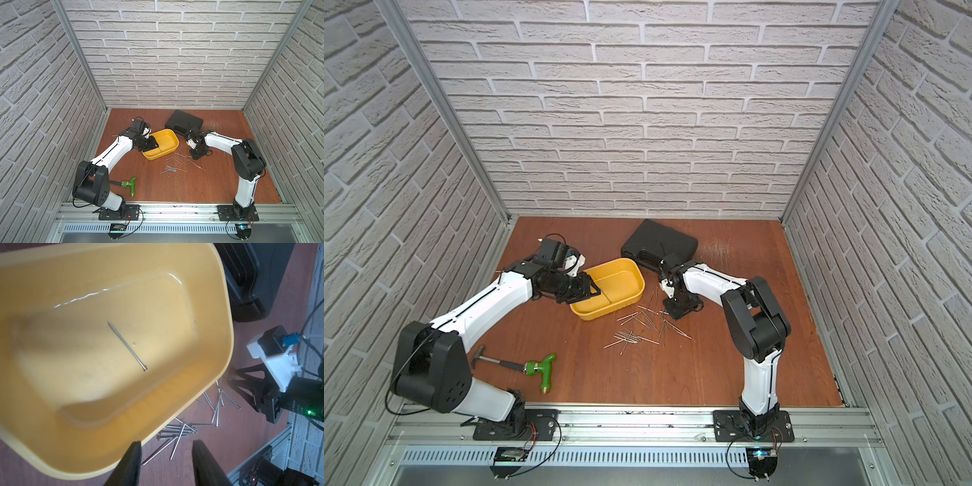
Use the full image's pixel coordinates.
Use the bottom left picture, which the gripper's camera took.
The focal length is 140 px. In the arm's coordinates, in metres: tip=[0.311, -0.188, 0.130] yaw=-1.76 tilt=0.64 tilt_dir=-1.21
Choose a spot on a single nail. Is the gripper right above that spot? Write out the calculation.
Single nail: at (127, 346)
Spot straight below the gripper: (124, 396)
Error right in the image ≈ 0.006 m
Error up in the image ≈ 0.063 m
Image right, in the arm's axes = (cos(yaw), sin(yaw)) = (cos(-1.76), sin(-1.76)) = (-0.188, -0.982)
Image up, in the arm's axes = (-sin(yaw), cos(yaw)) = (0.982, -0.188)
Move = error right × image right + error up × image up = 0.006 × (-0.188, -0.982) + 0.063 × (0.982, -0.188) = (0.061, -0.018) m
New position = tip + move = (0.311, -0.188) + (0.061, -0.018) = (0.372, -0.206) m
Length of the move = √(0.061² + (-0.018)²) = 0.064 m
Lined up (within 0.02 m)? 0.064 ≥ 0.02, so no
